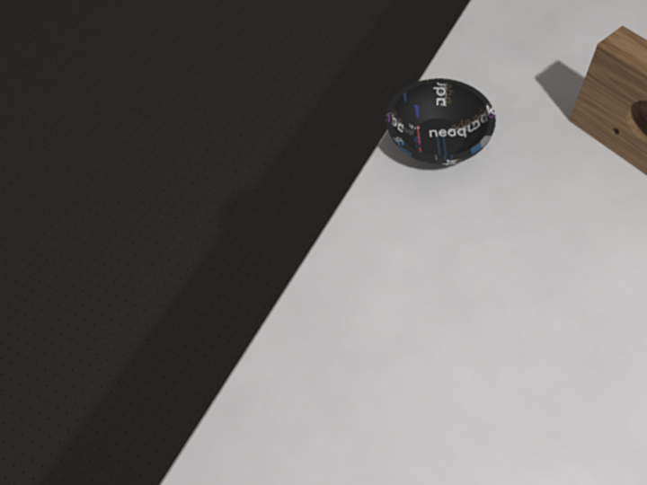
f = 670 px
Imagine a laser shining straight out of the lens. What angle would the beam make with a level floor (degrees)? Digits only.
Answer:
58
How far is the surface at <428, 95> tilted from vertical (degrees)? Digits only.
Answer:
32
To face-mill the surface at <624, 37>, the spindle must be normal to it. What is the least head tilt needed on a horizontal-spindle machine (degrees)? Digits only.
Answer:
90
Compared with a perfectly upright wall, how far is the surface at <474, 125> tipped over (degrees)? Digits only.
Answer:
44
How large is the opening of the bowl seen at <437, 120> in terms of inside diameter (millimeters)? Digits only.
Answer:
77
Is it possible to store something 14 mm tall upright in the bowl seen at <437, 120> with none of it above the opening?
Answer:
Yes.
